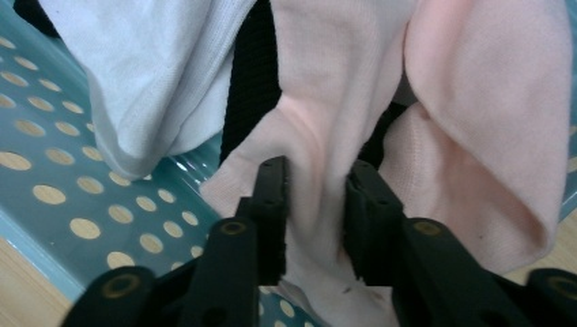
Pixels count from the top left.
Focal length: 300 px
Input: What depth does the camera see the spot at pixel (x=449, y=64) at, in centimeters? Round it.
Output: Roughly 11 cm.
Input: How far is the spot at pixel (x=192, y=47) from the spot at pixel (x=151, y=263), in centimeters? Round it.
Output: I'd say 8 cm.
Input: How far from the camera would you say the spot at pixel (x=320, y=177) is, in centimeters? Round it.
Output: About 9 cm from the camera.
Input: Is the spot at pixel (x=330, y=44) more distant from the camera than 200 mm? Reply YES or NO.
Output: NO
